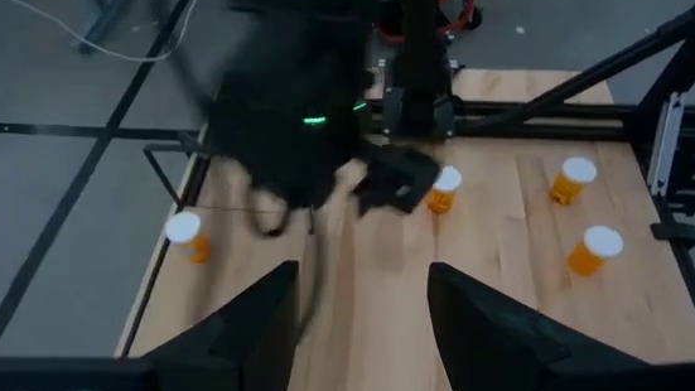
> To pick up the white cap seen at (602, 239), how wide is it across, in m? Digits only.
0.046
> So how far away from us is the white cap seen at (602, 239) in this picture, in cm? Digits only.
52.0
